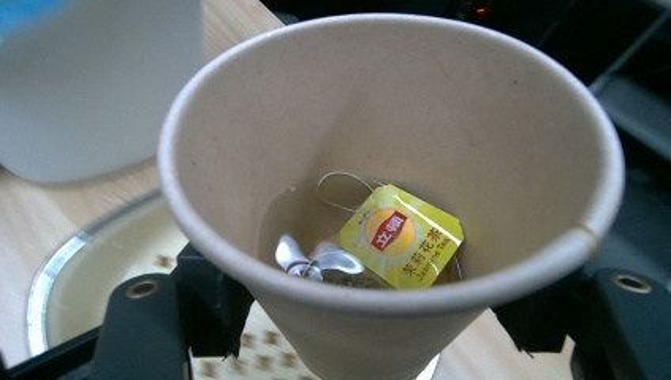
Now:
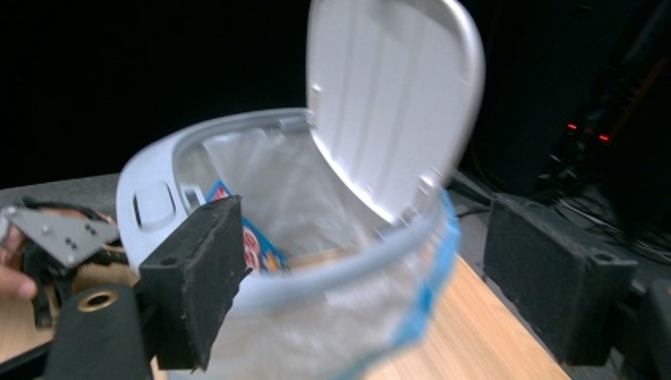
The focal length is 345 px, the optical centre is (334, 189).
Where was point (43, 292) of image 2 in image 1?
out of view
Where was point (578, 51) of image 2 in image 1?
out of view
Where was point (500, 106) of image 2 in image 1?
out of view
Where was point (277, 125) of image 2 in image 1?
out of view
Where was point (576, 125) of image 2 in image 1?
out of view
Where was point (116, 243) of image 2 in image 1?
out of view
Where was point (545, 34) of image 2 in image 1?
out of view
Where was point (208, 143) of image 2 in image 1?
out of view
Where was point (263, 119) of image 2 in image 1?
out of view
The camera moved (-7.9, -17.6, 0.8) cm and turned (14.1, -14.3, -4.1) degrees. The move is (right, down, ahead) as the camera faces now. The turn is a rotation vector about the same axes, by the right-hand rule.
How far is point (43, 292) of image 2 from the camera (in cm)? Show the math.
Match in image 1: out of view, so can't triangulate
Estimated depth ≈ 34.3 cm
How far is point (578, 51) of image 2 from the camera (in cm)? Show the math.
Match in image 1: out of view, so can't triangulate
Estimated depth ≈ 135.7 cm
